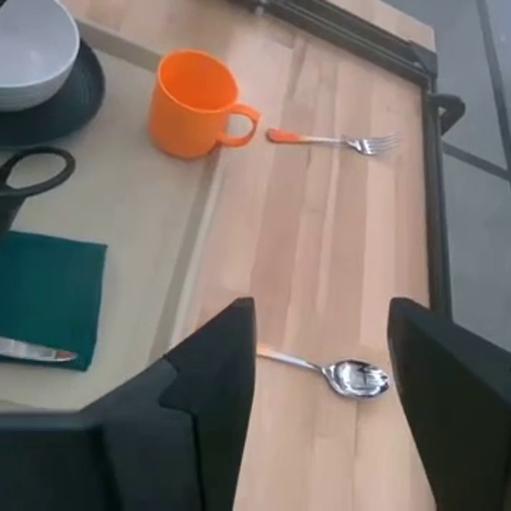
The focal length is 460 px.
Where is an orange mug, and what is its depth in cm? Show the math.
Pixel: (203, 80)
Opposite edges: (204, 53), (204, 155)
Span in the image = 155 - 53 = 102 px
True span: about 11.0 cm
Depth = focal length * true span / span in the image = 460 * 11.0 / 102 = 49.6 cm
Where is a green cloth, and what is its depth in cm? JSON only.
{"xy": [15, 289], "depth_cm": 40.8}
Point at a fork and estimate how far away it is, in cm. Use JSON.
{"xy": [368, 145], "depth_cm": 69.5}
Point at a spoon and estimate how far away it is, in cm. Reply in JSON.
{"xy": [358, 381], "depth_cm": 50.0}
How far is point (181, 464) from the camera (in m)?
0.06
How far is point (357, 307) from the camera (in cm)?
55.6
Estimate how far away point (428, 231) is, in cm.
65.9
